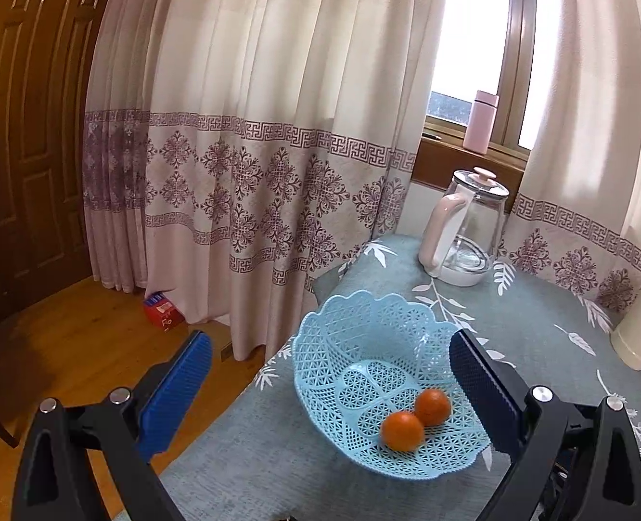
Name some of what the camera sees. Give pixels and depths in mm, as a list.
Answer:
- light blue lattice basket (331, 344): 300 mm
- white handle (443, 225): 433 mm

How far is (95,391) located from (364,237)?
1143mm

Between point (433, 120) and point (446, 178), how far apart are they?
0.735 feet

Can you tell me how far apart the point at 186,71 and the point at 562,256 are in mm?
1303

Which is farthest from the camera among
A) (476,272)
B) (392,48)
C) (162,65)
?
(162,65)

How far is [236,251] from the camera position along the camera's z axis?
0.870 metres

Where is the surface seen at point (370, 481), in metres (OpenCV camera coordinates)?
(0.041, 0.190, 0.199)

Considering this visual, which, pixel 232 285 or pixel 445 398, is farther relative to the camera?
pixel 232 285

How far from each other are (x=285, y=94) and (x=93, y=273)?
137.5 cm

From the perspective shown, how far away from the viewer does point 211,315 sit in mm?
1179

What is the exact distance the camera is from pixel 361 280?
45.1 centimetres

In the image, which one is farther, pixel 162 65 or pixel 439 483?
pixel 162 65

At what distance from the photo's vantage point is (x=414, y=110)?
24.03 inches

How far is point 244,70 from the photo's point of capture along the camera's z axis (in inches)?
28.24

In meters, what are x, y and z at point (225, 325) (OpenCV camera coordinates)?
(-0.405, 0.280, 1.205)

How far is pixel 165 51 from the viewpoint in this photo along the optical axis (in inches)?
29.73

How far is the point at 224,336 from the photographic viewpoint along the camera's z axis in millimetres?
1167

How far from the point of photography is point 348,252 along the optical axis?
2.552 feet
